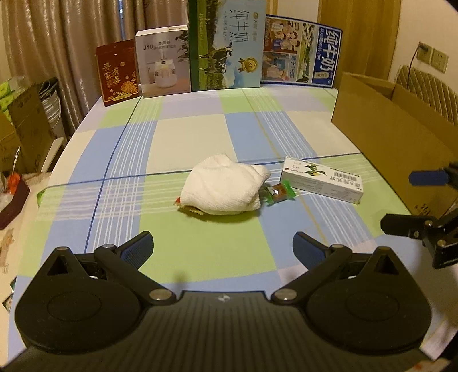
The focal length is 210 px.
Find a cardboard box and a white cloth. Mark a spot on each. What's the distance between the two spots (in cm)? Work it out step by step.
Cardboard box: pixel (398, 132), depth ≈ 25.9 cm
White cloth: pixel (218, 186), depth ≈ 23.9 cm
Gap in the image plane ≈ 30.6 cm
Depth gap = 25.9 − 23.9 = 2.0 cm
Total distance = √(gap in the image plane² + depth gap²) = √(30.6² + 2.0²) = 30.7 cm
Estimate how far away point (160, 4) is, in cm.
95.6
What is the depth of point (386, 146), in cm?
29.4
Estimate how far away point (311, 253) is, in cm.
10.7
